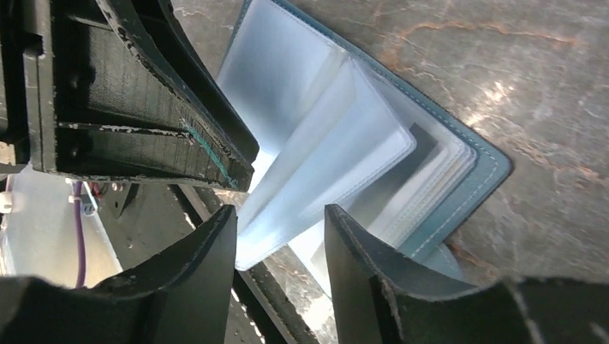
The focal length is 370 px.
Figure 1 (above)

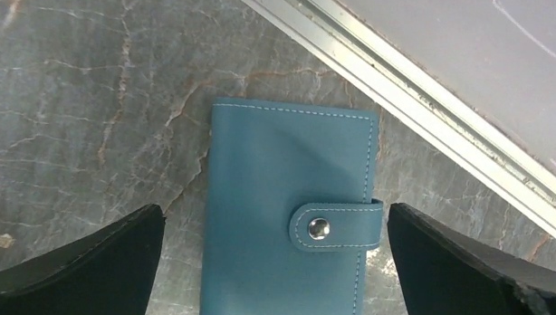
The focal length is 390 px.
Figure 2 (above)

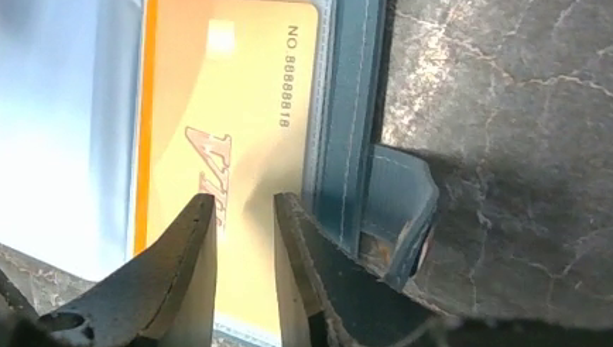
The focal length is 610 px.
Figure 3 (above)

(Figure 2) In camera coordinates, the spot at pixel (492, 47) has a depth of 18.5 centimeters.
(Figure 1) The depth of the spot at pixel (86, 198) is 39.6 centimeters.
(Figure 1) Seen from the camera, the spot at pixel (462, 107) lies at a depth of 15.0 centimeters.
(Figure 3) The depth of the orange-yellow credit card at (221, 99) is 15.8 centimeters.
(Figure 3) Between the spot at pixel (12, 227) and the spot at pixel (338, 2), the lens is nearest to the spot at pixel (338, 2).
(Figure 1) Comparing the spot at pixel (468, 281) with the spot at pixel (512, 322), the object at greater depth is the spot at pixel (468, 281).
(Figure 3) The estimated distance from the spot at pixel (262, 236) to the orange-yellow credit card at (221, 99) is 3.7 centimeters.
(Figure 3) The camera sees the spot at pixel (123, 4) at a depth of 17.0 centimeters.
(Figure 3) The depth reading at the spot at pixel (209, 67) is 15.8 centimeters.
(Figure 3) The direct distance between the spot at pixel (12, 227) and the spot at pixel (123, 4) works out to 9.4 centimeters.
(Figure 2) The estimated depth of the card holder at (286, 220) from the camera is 16.9 centimeters.
